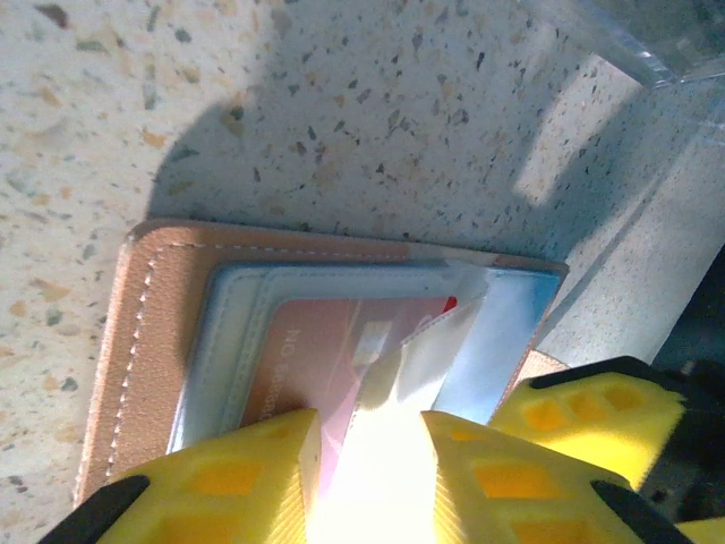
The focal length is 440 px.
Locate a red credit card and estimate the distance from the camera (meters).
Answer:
(330, 341), 0.088 meters

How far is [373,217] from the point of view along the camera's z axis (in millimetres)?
93

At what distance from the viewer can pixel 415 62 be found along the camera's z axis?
0.268 feet

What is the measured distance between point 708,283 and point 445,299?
0.601 m

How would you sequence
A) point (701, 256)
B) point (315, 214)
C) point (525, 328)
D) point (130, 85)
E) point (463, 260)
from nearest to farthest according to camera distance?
point (130, 85), point (315, 214), point (463, 260), point (525, 328), point (701, 256)

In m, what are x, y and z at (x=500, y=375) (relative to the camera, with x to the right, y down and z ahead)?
(0.051, 0.039, 0.163)

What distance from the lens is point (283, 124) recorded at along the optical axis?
70mm

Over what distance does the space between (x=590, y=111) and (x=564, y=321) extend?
116 millimetres

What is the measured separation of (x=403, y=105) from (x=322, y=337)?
4.7 cm

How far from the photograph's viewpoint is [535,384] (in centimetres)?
13.5

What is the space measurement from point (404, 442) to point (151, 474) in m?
0.084

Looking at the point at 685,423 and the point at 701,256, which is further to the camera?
the point at 701,256

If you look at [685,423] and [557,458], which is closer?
[557,458]

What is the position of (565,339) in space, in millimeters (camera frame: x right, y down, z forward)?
(110, 37, 237)

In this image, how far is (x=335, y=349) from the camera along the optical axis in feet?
0.294

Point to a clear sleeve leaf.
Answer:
(431, 353)

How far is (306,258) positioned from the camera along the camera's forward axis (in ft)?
0.258

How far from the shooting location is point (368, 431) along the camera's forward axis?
4.50 inches

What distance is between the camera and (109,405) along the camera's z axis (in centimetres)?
6.7
